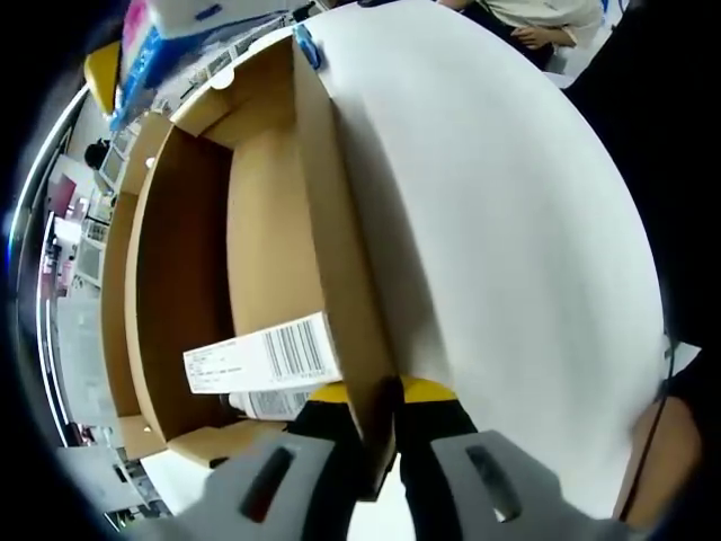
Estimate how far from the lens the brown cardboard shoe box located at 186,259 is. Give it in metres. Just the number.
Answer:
0.160
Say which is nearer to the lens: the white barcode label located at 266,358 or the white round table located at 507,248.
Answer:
white barcode label
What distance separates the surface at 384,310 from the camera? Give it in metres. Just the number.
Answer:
0.155
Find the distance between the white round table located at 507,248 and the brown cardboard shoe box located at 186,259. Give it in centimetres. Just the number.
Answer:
25.5
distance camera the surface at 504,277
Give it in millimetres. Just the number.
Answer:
141
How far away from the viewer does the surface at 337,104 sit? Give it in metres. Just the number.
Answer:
0.195
